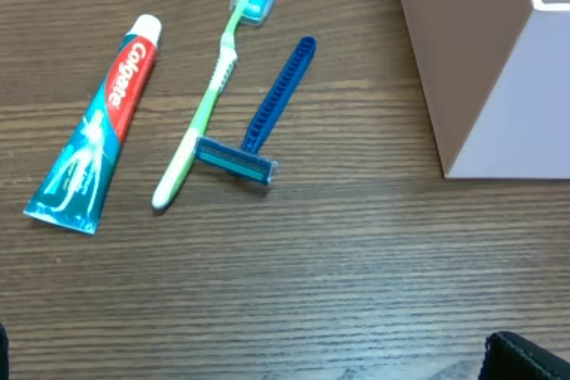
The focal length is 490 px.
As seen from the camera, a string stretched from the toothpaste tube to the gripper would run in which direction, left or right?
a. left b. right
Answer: b
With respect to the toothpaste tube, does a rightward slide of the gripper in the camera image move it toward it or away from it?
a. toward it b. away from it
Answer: b
